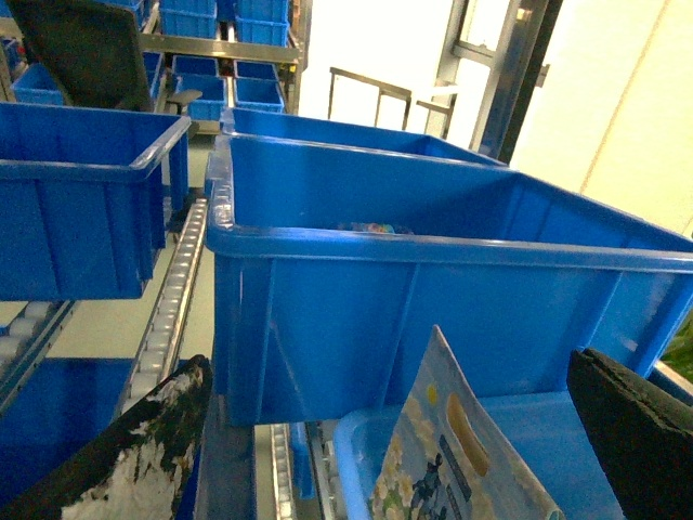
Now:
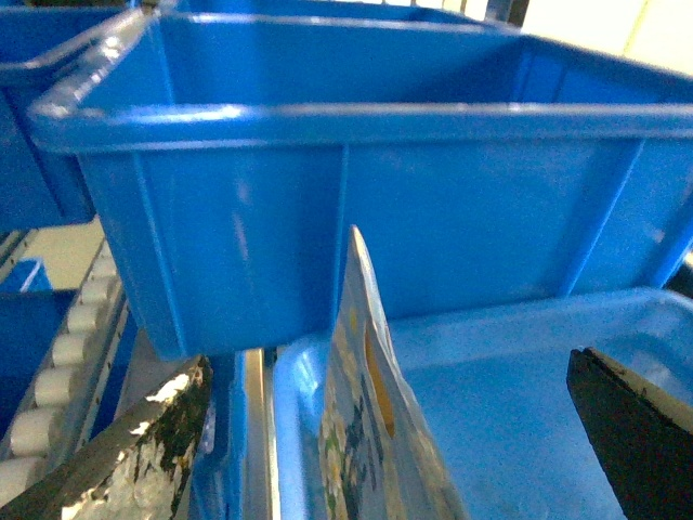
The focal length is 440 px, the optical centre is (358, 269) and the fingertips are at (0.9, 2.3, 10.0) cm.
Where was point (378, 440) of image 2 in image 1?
[464, 482]
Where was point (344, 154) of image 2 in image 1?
[416, 271]
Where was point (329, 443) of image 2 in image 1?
[388, 502]
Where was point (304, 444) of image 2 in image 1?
[366, 504]
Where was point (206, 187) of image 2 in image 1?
[312, 288]
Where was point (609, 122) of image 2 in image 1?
[600, 259]
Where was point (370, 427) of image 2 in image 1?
[452, 475]
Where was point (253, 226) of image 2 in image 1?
[339, 320]
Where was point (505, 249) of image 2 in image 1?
[518, 350]
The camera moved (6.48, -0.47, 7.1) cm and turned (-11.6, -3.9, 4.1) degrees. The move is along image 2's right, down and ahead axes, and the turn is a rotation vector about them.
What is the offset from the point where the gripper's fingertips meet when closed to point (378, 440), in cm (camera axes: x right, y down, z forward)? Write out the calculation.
Match in image 1: (464, 482)
Lens distortion: small
Corrected for the turn = (464, 482) rotated by (11.6, 3.9, -4.1) degrees = (499, 375)
Shift in x = 499 − 378 = 121 px
Pixels from centre = 499 − 358 = 141 px
Depth = (focal length × move right − pixels from centre × move ahead) / shift = (440 × 6.48 − 141 × 7.1) / 121 = (2851.2 − 1001.1) / 121 = 1850.1 / 121 = 15.3 cm
Right of the camera = (x − centre x) × depth / focal length = (378 − 358) × 15.3 / 440 = 0.7 cm
Down from the camera = (y − centre y) × depth / focal length = (440 − 269) × 15.3 / 440 = 5.9 cm
Offset = (right, down, depth) − fingertips = (0.7, 5.9, 15.3) − (0.9, 2.3, 10.0) = (-0.2, 3.6, 5.3) cm
Would closing now pinch that exact spot? no
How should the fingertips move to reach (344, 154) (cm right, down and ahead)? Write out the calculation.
Match in image 1: (416, 271)
Lens distortion: small
Corrected for the turn = (416, 271) rotated by (11.6, 3.9, -4.1) degrees = (445, 175)
Shift in x = 445 − 344 = 101 px
Pixels from centre = 445 − 358 = 87 px
Depth = (focal length × move right − pixels from centre × move ahead) / shift = (440 × 6.48 − 87 × 7.1) / 101 = (2851.2 − 617.7) / 101 = 2233.5 / 101 = 22.1 cm
Right of the camera = (x − centre x) × depth / focal length = (344 − 358) × 22.1 / 440 = -0.7 cm
Down from the camera = (y − centre y) × depth / focal length = (154 − 269) × 22.1 / 440 = -5.8 cm
Offset = (right, down, depth) − fingertips = (-0.7, -5.8, 22.1) − (0.9, 2.3, 10.0) = (-1.6, -8.1, 12.1) cm
Would closing now pinch that exact spot? no
